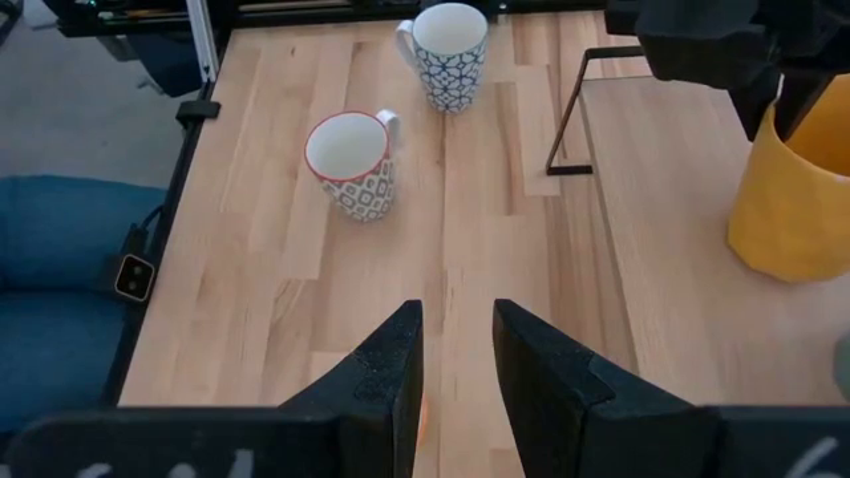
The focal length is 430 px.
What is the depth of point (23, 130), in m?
1.75
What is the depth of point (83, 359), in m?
0.57
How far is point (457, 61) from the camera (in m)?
0.47
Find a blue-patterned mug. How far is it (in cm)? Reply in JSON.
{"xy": [446, 31], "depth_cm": 50.1}
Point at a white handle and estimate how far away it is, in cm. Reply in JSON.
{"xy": [405, 27], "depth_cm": 49.9}
